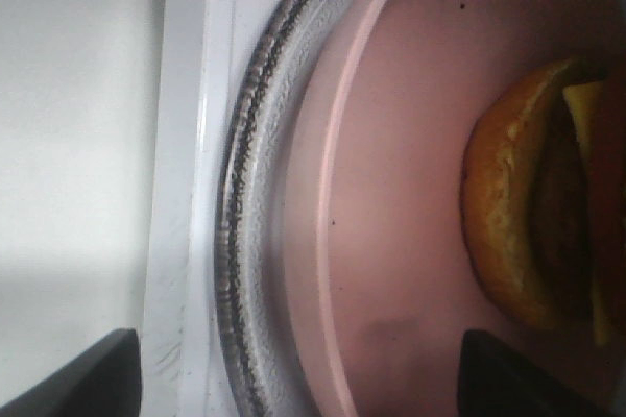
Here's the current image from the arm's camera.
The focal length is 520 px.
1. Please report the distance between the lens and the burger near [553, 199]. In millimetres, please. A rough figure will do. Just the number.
186
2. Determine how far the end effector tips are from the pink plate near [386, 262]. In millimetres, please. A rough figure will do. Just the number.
66
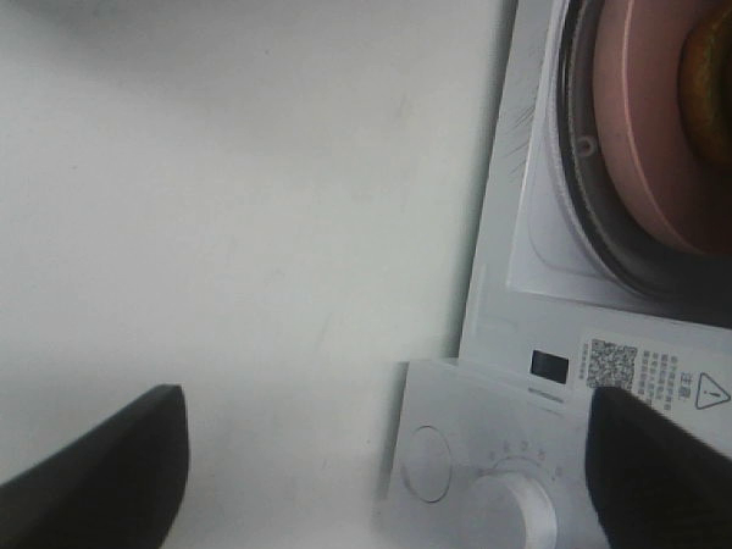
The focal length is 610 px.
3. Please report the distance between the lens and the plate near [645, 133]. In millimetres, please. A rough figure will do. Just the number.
364
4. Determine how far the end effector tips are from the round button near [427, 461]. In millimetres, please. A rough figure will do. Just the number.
202
